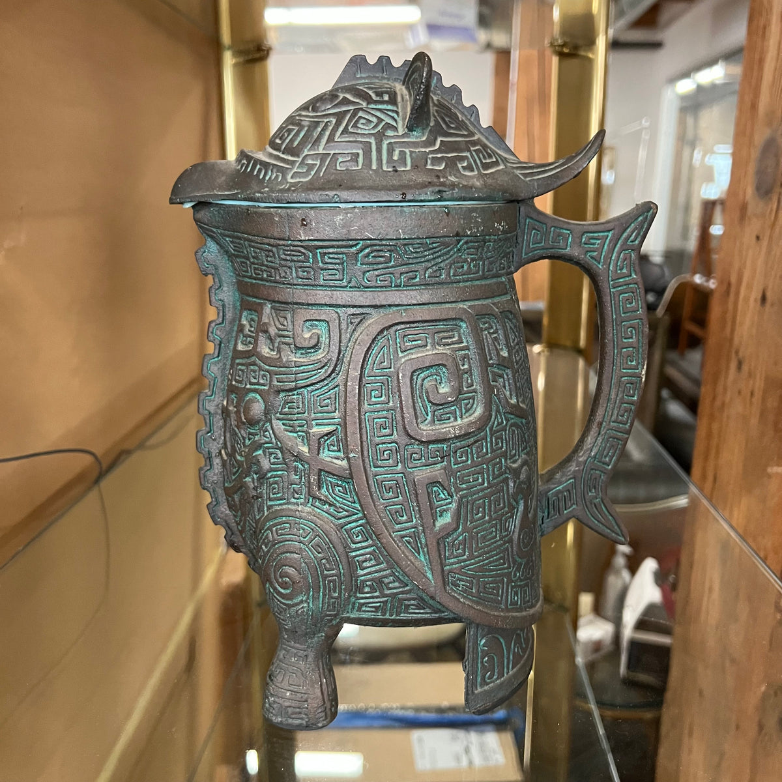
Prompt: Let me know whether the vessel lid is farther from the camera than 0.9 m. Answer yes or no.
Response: no

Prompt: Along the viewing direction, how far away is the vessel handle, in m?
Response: 0.444 m

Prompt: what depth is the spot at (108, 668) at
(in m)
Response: 0.466 m

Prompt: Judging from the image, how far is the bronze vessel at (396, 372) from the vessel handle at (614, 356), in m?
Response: 0.090 m

